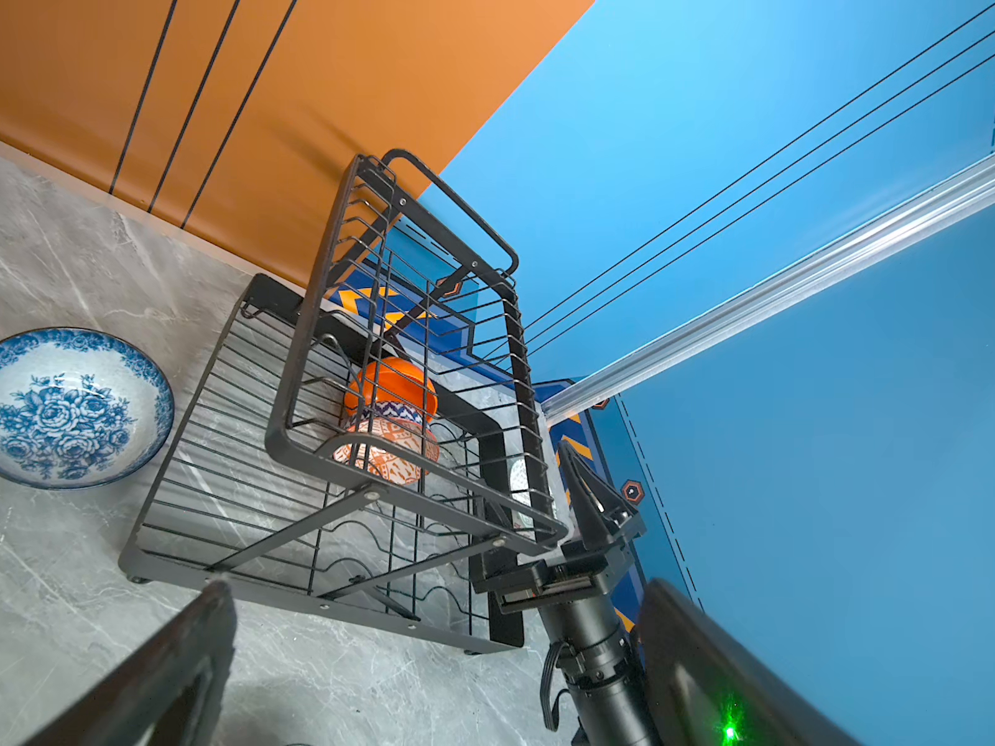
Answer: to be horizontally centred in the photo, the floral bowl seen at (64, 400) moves right.
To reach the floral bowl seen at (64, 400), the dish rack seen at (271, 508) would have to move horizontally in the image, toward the left.
